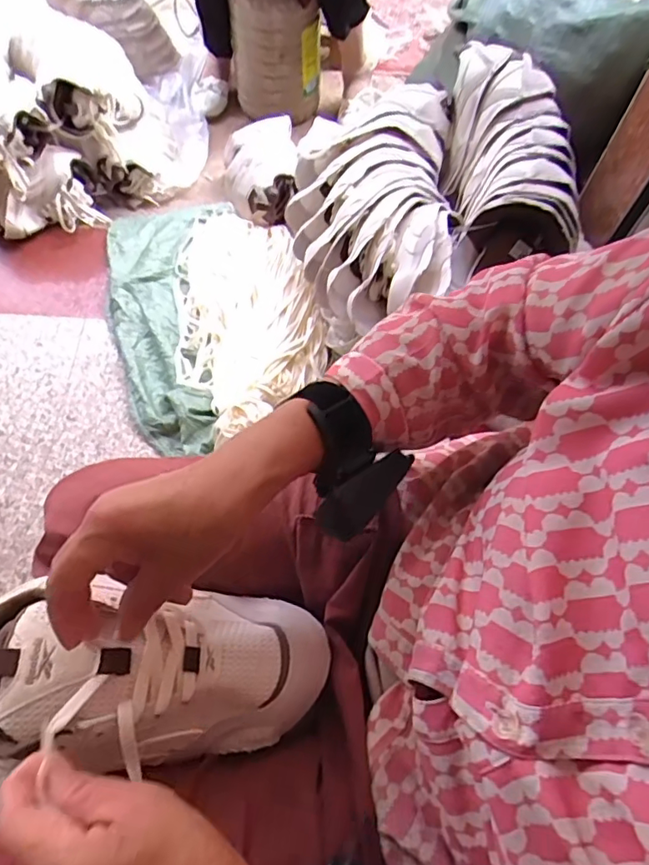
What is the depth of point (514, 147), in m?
0.766
